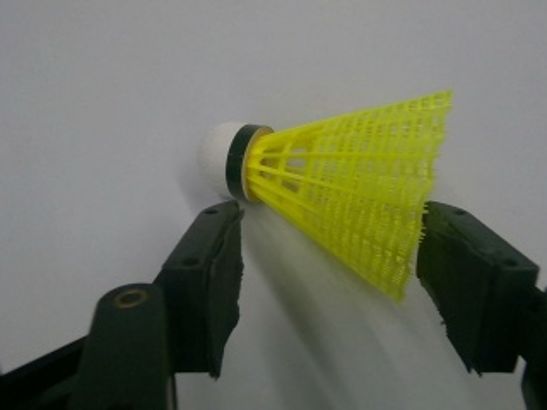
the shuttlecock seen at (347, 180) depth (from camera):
9.8 cm
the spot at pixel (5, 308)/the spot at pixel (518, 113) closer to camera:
the spot at pixel (5, 308)
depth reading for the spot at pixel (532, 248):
13.9 cm
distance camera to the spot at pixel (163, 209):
14.1 cm
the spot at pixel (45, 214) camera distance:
13.8 cm
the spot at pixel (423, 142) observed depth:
8.7 cm
